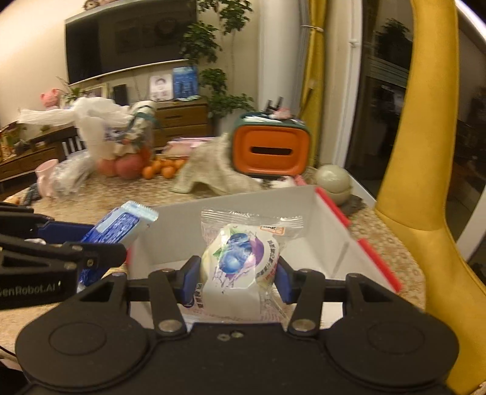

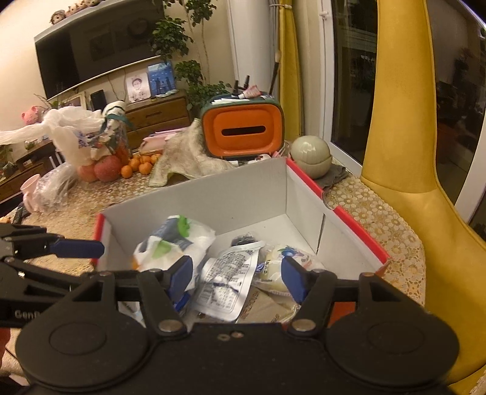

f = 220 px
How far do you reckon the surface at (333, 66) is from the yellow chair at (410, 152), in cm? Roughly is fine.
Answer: 112 centimeters
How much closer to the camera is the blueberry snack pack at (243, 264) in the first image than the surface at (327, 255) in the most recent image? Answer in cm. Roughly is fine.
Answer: 15 centimeters
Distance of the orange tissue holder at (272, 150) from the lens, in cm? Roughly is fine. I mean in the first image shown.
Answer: 51 centimeters
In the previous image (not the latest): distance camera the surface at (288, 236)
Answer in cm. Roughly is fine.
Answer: 13 centimeters
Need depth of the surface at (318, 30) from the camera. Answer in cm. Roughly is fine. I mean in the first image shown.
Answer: 104 centimeters
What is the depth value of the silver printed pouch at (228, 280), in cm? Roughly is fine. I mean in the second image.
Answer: 23 centimeters
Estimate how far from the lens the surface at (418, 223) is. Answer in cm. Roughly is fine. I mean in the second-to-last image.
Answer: 36 centimeters
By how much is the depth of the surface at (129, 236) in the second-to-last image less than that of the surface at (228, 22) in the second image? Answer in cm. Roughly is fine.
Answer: 109 centimeters
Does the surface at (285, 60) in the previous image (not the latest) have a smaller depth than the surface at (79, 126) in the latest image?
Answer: no
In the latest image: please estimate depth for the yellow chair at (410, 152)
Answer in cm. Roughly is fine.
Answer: 33 centimeters
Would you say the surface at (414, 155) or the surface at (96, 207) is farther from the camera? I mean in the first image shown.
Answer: the surface at (96, 207)
